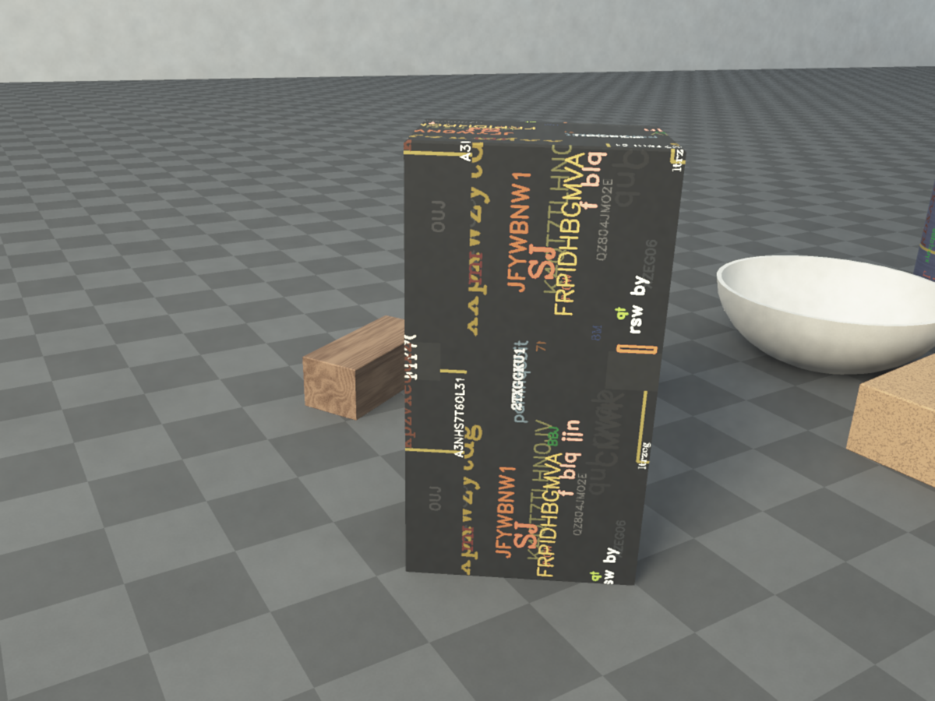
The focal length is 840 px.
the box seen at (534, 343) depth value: 30 centimeters
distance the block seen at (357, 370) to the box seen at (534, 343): 18 centimeters
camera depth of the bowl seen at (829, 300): 62 centimeters
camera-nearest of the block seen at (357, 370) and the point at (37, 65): The block seen at (357, 370)
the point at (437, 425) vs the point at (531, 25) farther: The point at (531, 25)
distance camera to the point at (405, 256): 29 centimeters
